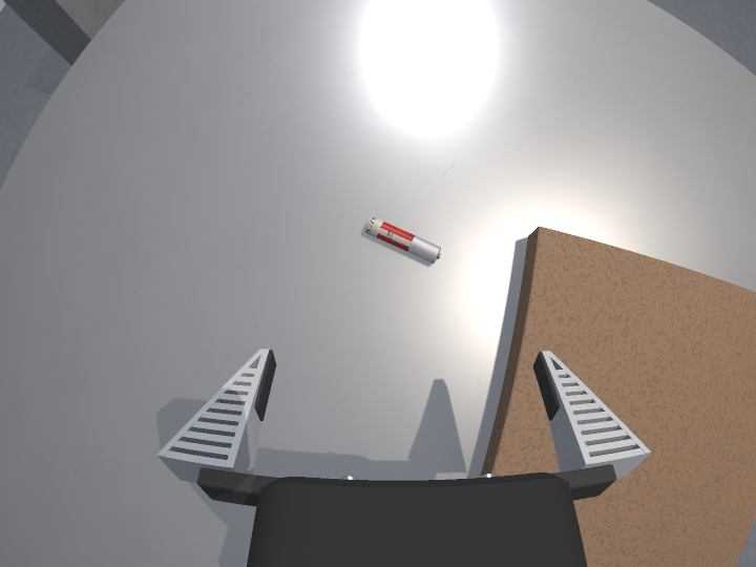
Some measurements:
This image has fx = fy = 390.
What side-to-side motion aligns the claw with the box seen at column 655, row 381?
Answer: Right by 15.2 cm
is the gripper right of pixel column 166, row 270
Answer: Yes
How far should you strafe to line up with pixel column 270, row 120?
Answer: Left by 8.9 cm
Are my finger tips less than 6 cm off from the battery?
Answer: No
